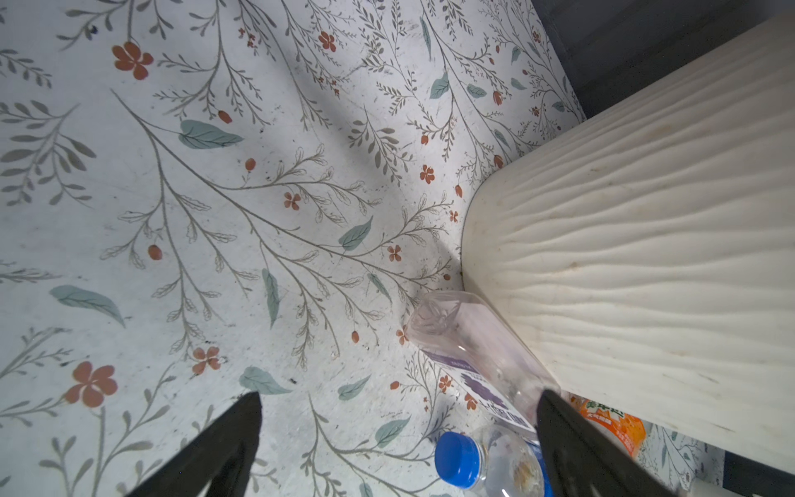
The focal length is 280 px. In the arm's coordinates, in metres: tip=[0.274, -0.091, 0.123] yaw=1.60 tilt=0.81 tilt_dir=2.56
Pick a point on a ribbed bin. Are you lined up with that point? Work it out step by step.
Ribbed bin: at (645, 258)
Spot straight below the gripper: (308, 356)
Error right in the image ≈ 0.128 m
Error up in the image ≈ 0.052 m
Image right, in the arm's axes = (cos(yaw), sin(yaw)) = (cos(1.60), sin(1.60)) = (-0.029, 1.000)
Image up, in the arm's axes = (-sin(yaw), cos(yaw)) = (-1.000, -0.029)
Move = error right × image right + error up × image up = 0.128 × (-0.029, 1.000) + 0.052 × (-1.000, -0.029) = (-0.056, 0.126) m
Target = tip + move = (0.274, -0.091) + (-0.056, 0.126) = (0.218, 0.035) m
Length of the move = √((-0.056)² + 0.126²) = 0.138 m
Lined up (within 0.02 m)? 0.138 ≥ 0.02, so no
